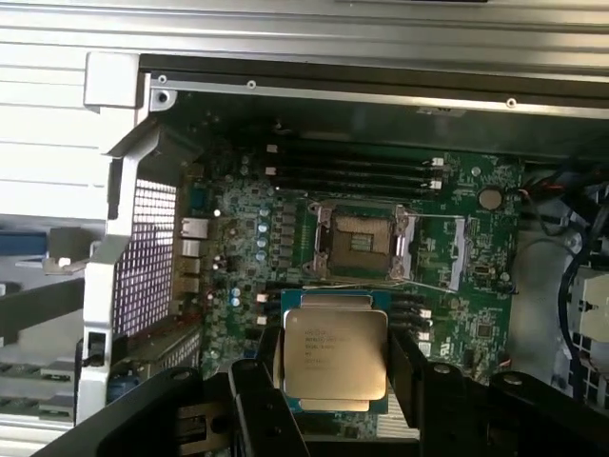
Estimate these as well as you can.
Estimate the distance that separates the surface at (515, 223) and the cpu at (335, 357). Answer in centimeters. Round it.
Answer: I'd say 28 cm.
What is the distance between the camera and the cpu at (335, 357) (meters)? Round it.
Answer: Roughly 0.14 m from the viewpoint.
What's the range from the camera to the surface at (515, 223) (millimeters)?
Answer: The surface at (515, 223) sits about 344 mm away.
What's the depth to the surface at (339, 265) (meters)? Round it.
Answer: Estimated at 0.35 m.
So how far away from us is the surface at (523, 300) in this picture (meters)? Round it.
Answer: Roughly 0.35 m.
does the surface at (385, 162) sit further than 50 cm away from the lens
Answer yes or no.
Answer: No.
